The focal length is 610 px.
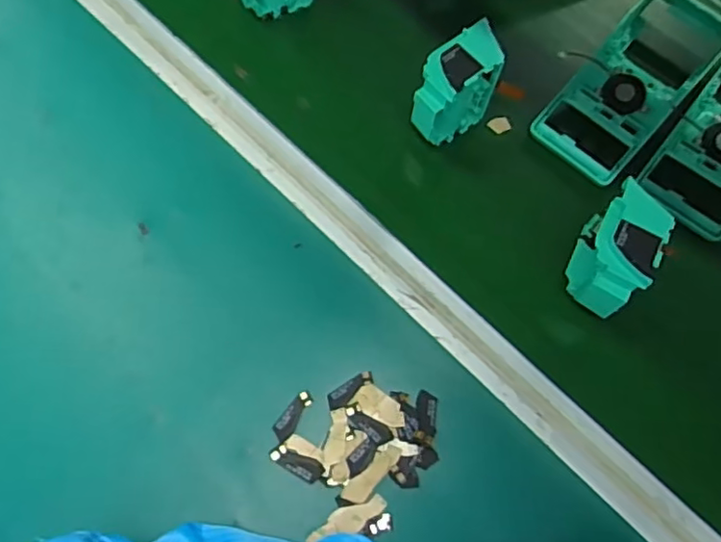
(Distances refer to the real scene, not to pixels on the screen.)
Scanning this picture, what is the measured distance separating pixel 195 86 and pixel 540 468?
397 mm

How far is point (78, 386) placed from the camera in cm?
41.9

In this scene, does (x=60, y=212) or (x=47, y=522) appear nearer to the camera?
(x=47, y=522)

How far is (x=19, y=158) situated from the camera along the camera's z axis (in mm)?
467

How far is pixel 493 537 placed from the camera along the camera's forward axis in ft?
1.32

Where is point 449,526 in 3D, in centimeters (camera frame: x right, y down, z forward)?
(5.8, 16.7, 40.0)

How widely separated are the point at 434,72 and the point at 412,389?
228 mm

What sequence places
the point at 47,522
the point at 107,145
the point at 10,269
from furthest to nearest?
the point at 107,145, the point at 10,269, the point at 47,522

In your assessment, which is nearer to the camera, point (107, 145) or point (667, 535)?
point (667, 535)

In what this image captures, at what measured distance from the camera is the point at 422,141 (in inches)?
19.52

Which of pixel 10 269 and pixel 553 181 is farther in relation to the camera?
pixel 553 181

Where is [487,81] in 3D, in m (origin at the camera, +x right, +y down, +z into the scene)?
(0.096, -0.142, 0.461)

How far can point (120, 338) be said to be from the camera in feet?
1.42

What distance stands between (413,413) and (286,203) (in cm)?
18.4

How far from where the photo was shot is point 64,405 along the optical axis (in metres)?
0.41

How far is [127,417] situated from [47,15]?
1.137ft

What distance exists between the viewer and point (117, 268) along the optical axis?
44.8cm

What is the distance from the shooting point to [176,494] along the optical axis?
40.2cm

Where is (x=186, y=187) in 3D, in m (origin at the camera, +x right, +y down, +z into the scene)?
(-0.134, -0.065, 0.473)

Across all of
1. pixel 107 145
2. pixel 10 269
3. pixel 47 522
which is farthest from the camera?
pixel 107 145

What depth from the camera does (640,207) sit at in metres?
0.40

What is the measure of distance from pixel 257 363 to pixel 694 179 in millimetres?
421

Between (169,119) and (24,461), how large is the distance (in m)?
0.27
